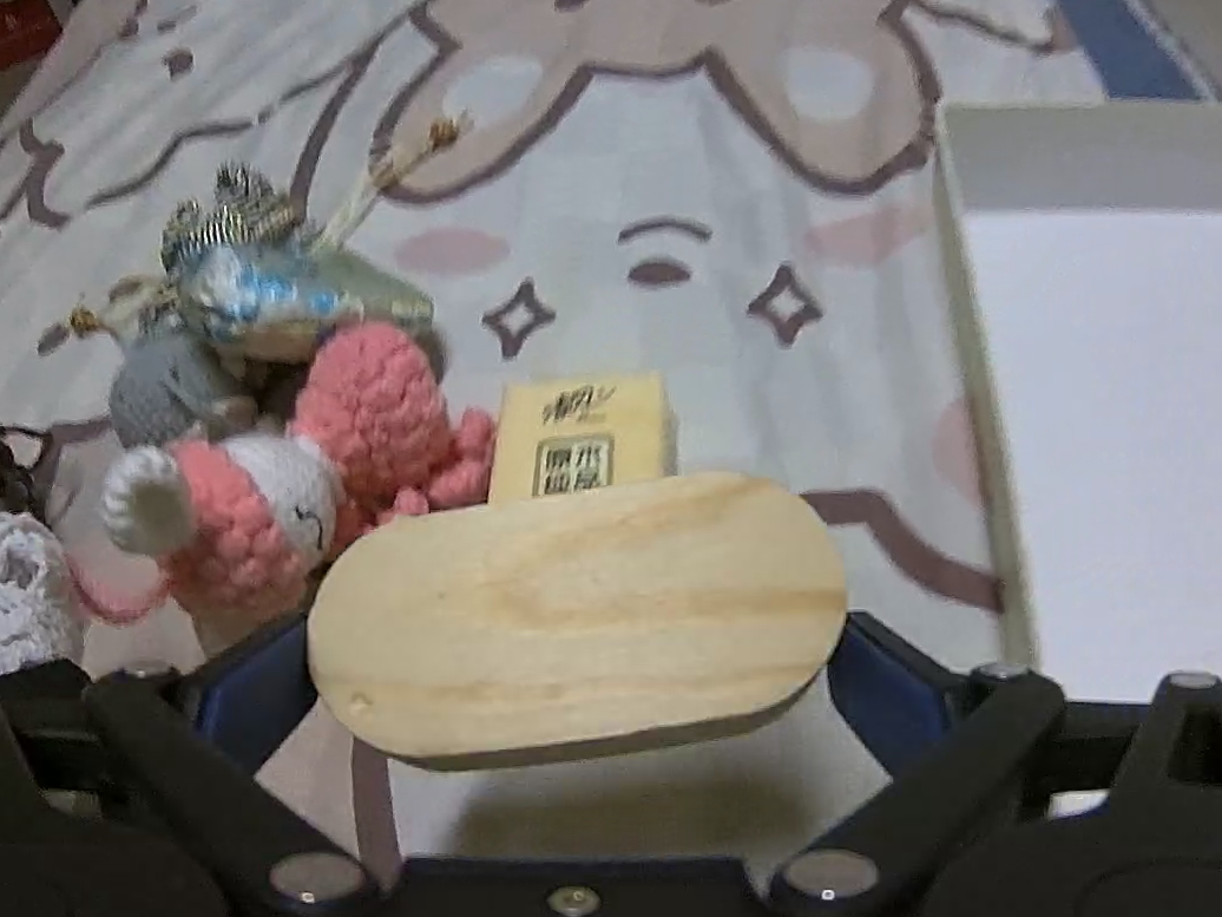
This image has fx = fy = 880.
How far is the oval wooden block from where the picture was taken? Report lengths in inches. approximately 4.7 inches
Please, the length of the oval wooden block? Report lengths in inches. approximately 3.0 inches
